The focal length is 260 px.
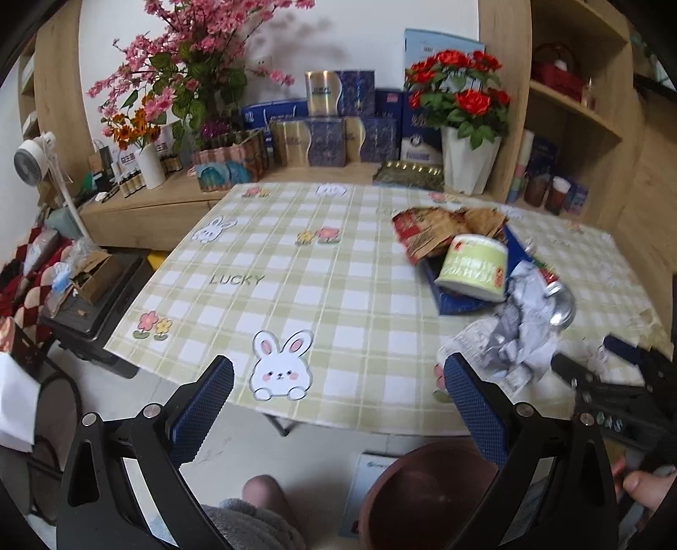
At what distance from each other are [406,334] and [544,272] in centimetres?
21.5

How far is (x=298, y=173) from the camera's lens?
30.76 inches

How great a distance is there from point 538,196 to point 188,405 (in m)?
0.932

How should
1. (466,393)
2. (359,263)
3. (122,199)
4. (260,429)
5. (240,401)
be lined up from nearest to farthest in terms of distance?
1. (466,393)
2. (240,401)
3. (359,263)
4. (260,429)
5. (122,199)

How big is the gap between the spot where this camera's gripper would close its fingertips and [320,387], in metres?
0.160

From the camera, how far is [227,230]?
19.61 inches

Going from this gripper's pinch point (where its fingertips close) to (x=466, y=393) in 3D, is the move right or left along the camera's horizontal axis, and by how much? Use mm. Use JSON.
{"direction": "right", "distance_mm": 52}

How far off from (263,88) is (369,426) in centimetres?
112.1

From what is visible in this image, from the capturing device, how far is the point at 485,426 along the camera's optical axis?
0.227 feet

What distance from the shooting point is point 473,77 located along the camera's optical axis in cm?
38.3

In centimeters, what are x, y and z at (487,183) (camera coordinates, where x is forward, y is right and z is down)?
(66.9, 46.7, -30.2)

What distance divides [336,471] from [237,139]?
43.78 inches

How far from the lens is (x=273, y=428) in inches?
25.95

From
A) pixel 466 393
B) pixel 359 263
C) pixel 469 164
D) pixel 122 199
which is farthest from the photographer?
pixel 122 199

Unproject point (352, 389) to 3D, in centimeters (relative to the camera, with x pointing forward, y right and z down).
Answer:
(26.4, 1.7, 11.7)

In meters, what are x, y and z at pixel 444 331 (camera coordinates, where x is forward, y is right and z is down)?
(0.313, 0.139, 0.065)

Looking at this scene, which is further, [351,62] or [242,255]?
[351,62]

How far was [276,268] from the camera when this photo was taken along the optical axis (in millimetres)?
407

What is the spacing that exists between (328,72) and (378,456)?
1083 millimetres

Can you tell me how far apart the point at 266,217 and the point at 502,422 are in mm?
533

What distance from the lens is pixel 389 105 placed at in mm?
705

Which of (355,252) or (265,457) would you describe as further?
(265,457)

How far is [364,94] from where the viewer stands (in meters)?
0.644

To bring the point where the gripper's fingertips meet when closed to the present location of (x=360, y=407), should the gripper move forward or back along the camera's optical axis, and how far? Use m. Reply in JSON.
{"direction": "forward", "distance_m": 0.119}

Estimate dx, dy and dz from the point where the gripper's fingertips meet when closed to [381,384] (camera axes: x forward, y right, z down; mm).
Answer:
(136, 50, 79)

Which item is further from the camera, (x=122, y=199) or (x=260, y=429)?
(x=122, y=199)

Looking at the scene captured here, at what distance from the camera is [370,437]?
2.088ft
